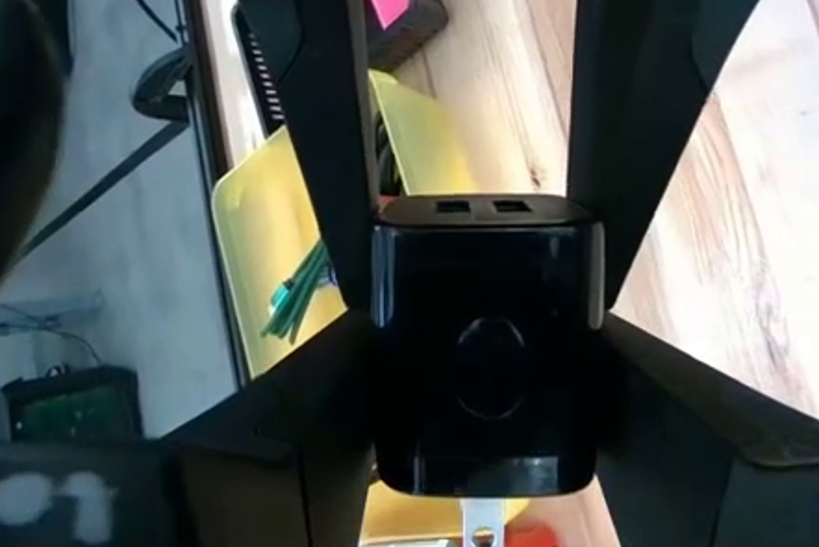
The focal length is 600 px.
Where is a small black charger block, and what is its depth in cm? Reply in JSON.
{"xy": [488, 303], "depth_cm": 7.3}
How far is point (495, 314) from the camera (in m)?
0.07
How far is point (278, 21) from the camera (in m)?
0.07
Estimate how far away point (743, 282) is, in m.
0.27
